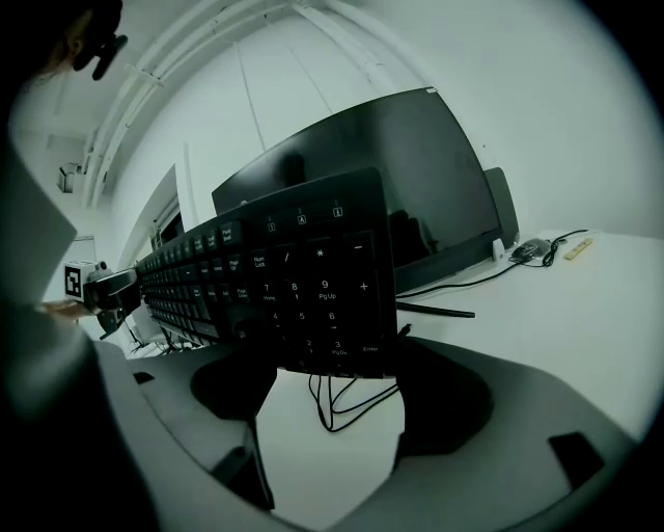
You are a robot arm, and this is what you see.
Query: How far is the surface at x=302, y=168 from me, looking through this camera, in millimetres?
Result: 296
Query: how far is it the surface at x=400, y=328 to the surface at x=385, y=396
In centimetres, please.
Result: 14.5
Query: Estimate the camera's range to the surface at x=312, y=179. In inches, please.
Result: 11.7
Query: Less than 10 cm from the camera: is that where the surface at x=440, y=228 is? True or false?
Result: False.
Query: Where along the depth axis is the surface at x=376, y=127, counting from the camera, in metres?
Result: 0.252
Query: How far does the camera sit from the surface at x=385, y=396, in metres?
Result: 0.167
